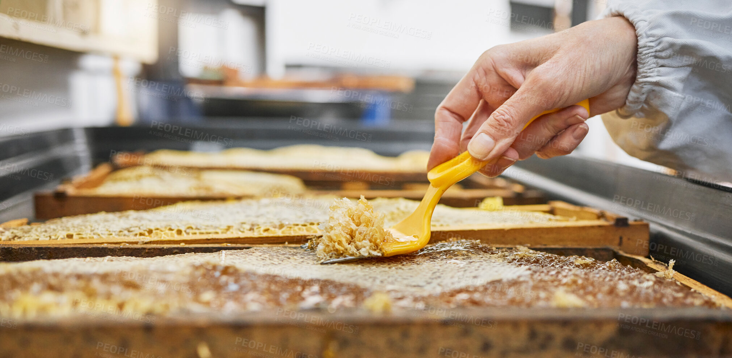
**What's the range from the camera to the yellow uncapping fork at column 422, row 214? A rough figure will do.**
Approximately 31 cm

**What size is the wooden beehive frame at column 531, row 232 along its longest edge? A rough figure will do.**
Approximately 42 cm

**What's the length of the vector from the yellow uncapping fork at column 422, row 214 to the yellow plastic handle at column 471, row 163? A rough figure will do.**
Approximately 4 cm

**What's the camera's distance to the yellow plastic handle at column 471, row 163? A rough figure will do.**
Approximately 31 cm

